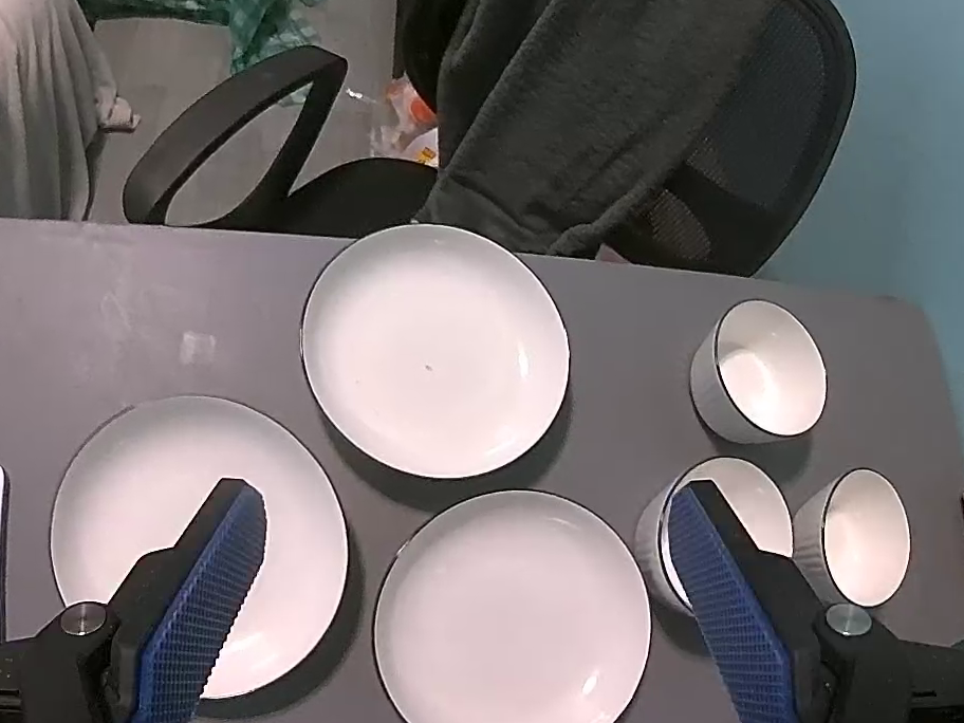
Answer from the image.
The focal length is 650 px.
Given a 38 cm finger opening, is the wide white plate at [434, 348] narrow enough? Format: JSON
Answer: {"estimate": true}
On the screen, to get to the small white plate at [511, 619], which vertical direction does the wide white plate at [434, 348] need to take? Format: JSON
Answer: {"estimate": "down"}
